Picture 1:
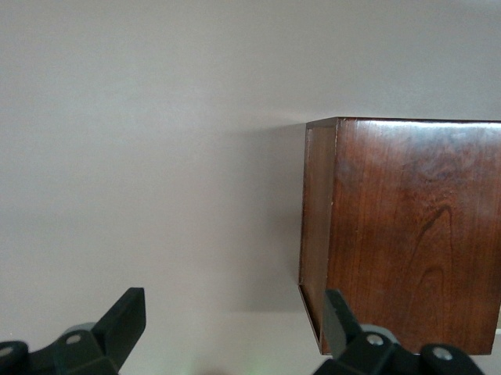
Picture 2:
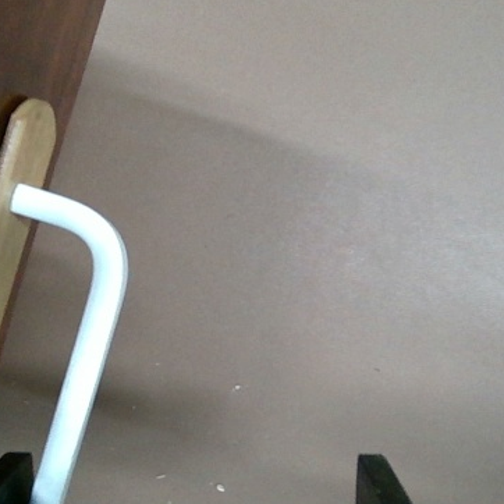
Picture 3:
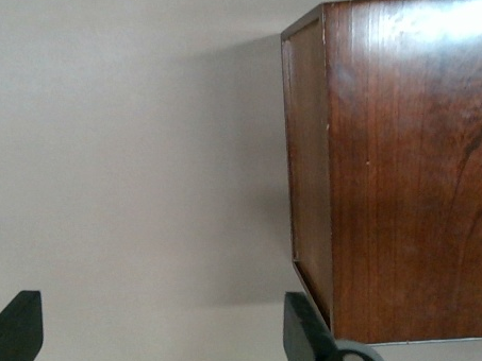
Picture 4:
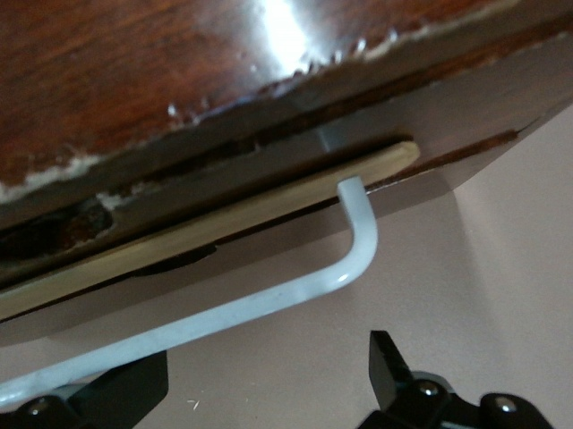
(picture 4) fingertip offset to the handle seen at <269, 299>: right by 0.4cm, up by 4.2cm, back by 5.3cm
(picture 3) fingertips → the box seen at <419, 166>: 33.0cm
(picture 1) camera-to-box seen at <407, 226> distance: 41.6cm
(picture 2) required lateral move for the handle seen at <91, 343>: left
